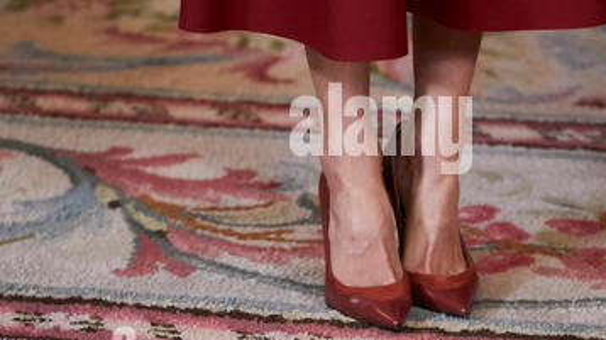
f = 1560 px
Can I get the width of the red patent leather pump at (432, 283)?
[A] 0.4 ft
[B] 0.2 ft
[C] 0.1 ft
[D] 0.9 ft

B

Along the viewing direction, how far away is the red patent leather pump at (432, 283)?
[A] 1.5 ft
[B] 2.9 ft
[C] 10.0 ft
[D] 5.3 ft

D

